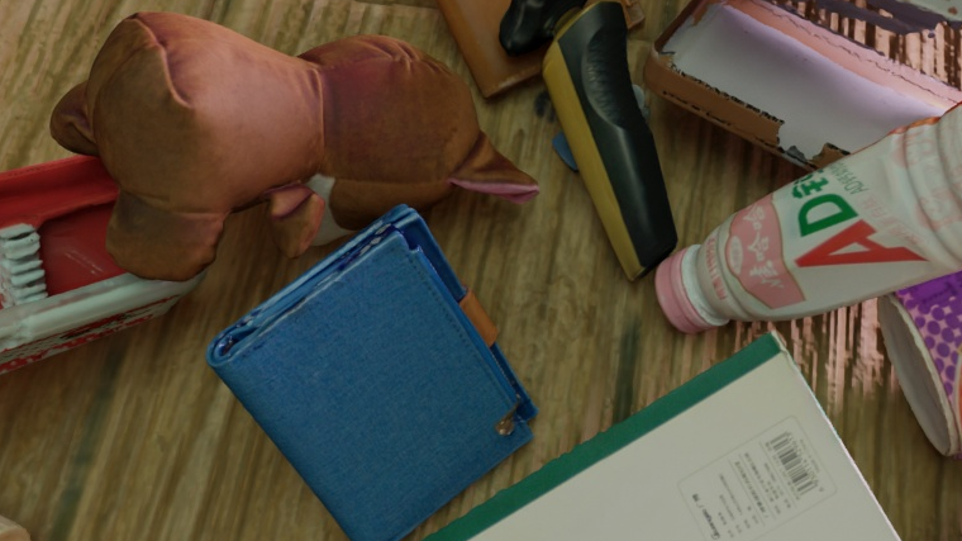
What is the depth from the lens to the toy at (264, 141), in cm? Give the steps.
Edges: (50, 122), (537, 190)
Physical size across the view: about 23.1 cm
Size in the image = sqrt((537 - 50)^2 + (190 - 122)^2) = 492 px
Focal length: about 1160 px
Distance from the camera = focal length * physical size / size in the image = 1160 * 23.1 / 492 = 54.5 cm
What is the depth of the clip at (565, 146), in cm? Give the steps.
Edges: (559, 158), (644, 91)
Physical size across the view: about 5.8 cm
Size in the image = sqrt((644 - 559)^2 + (158 - 91)^2) = 108 px
Distance from the camera = focal length * physical size / size in the image = 1160 * 5.8 / 108 = 62.3 cm
